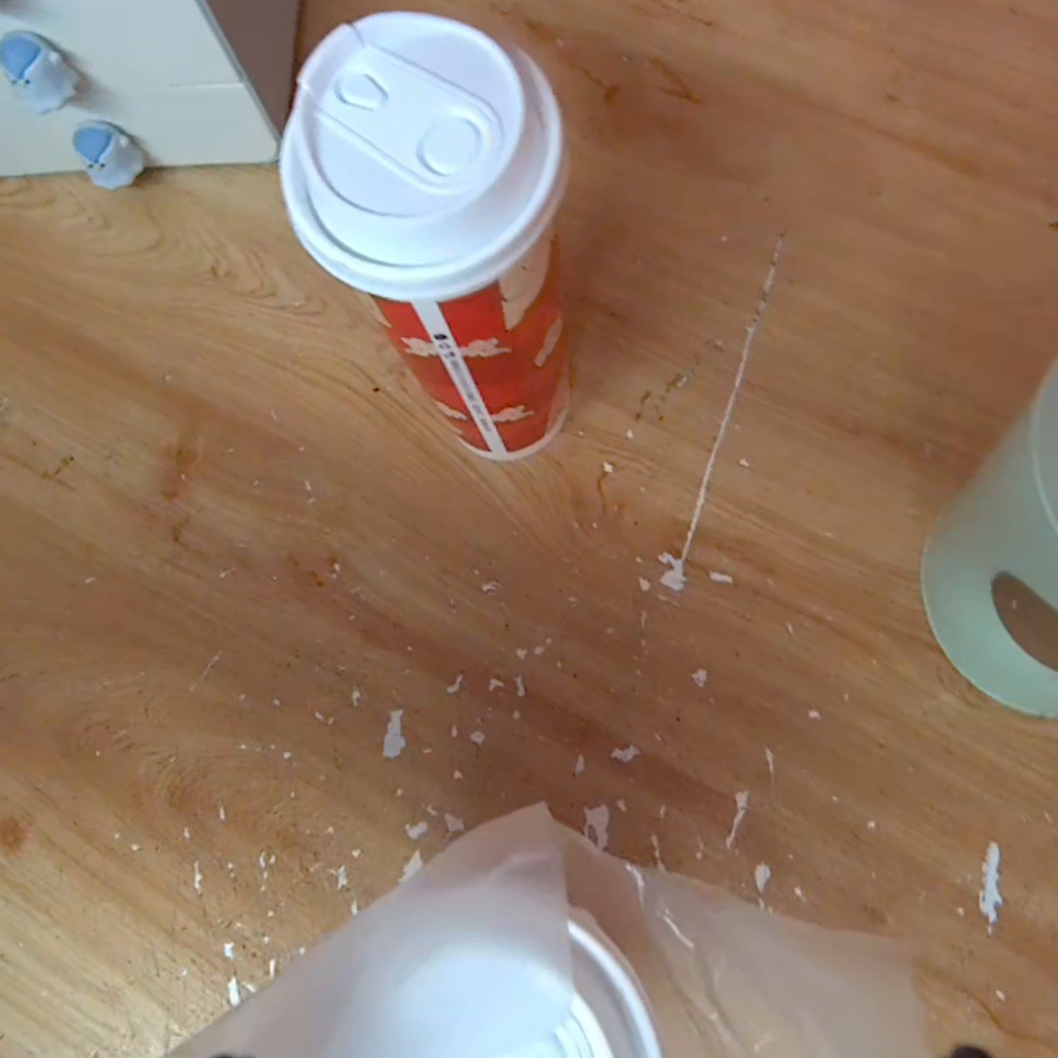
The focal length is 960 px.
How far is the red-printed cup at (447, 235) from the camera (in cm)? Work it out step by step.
Actual size ≈ 7.8 cm
Edge pixels: (299, 238), (550, 234)
Apparent size = sqrt((550 - 299)^2 + (238 - 234)^2) = 251 px
Depth = focal length * actual size / apparent size = 960 * 7.8 / 251 = 29.8 cm
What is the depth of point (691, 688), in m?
0.419
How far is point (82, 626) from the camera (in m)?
0.450
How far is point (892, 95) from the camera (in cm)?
49.3
